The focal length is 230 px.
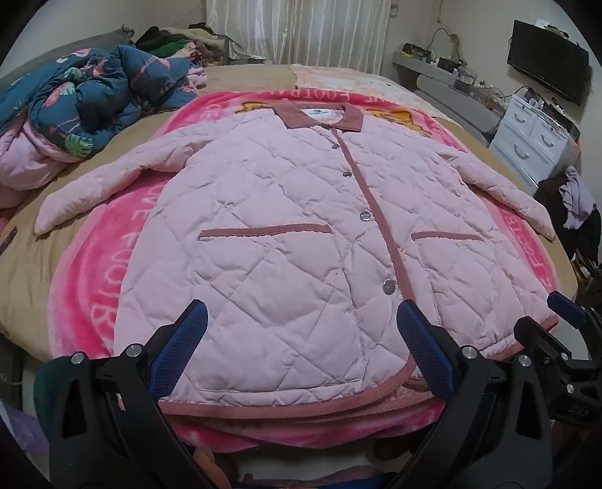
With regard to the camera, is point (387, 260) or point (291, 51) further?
point (291, 51)

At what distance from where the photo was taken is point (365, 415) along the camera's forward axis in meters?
0.176

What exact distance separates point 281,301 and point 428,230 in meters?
0.212

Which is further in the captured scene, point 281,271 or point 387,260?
point 387,260

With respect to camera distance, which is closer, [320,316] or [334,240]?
[320,316]

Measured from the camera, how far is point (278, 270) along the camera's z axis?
0.210 m

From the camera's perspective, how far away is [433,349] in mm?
71

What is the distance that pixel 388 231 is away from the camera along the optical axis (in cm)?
26.3

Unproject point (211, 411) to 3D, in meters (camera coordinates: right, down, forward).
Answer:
(-0.076, 0.146, 0.145)

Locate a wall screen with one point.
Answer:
(545, 75)

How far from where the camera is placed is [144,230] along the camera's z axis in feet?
0.778

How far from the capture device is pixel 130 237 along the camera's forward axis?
261 mm

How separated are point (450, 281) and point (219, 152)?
0.394 metres

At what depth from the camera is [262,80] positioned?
941 millimetres

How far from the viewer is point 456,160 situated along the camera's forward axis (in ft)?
1.330

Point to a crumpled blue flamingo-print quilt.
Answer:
[90,98]

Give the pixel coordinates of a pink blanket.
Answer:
(87, 293)

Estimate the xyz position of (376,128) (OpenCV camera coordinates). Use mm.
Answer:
(183, -271, 499)

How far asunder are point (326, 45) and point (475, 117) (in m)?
1.868

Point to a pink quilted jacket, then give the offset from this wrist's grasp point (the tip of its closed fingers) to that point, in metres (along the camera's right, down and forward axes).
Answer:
(285,233), offset (-0.015, -0.041, 0.110)

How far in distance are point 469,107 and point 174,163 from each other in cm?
202.0
